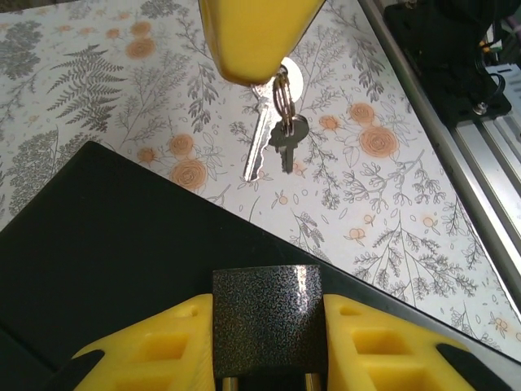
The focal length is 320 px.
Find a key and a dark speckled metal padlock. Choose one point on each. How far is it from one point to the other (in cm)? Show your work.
Key: at (285, 144), depth ≈ 11.0 cm
Dark speckled metal padlock: at (269, 309), depth ≈ 8.5 cm
Gap in the image plane ≈ 4.8 cm
Depth gap = 11.0 − 8.5 = 2.5 cm
Total distance = √(gap in the image plane² + depth gap²) = √(4.8² + 2.5²) = 5.4 cm
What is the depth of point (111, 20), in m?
0.453
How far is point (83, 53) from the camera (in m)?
0.425
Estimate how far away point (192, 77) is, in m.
0.391
